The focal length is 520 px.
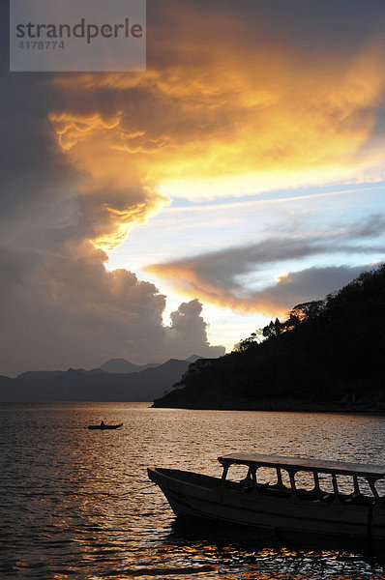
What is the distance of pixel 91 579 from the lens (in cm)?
1944

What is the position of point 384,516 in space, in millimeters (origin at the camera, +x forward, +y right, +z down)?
(22953, 8527, 10073)

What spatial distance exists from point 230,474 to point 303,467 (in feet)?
72.8

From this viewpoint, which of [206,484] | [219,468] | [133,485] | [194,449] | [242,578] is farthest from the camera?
[194,449]

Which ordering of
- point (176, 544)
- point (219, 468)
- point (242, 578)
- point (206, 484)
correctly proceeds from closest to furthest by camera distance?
point (242, 578) < point (176, 544) < point (206, 484) < point (219, 468)

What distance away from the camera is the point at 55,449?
70688mm

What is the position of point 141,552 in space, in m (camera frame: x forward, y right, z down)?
(22.86, -2.25, 11.61)

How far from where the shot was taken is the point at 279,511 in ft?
80.7

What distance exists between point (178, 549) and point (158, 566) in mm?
2493

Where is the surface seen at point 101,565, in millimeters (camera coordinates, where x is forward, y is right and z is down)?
(21141, -3739, 11256)

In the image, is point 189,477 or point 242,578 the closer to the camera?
point 242,578

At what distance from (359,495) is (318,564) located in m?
4.18

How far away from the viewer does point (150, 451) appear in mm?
68062

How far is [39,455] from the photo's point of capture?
6303 centimetres

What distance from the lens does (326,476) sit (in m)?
43.9

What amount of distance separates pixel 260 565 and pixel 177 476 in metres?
8.83

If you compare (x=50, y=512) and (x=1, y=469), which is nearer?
(x=50, y=512)

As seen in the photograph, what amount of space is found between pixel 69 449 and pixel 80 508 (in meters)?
43.0

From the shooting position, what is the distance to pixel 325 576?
67.1 feet

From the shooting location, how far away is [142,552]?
75.0ft

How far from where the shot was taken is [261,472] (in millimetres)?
44938

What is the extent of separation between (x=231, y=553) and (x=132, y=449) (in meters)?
52.4

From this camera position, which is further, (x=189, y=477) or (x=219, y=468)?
(x=219, y=468)
